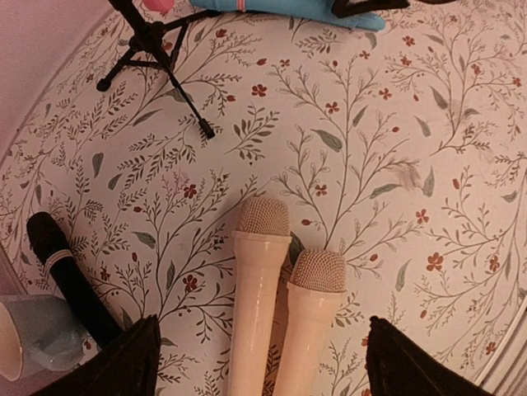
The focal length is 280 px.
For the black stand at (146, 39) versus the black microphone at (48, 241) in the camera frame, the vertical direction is up.
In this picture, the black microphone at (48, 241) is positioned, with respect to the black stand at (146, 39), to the left.
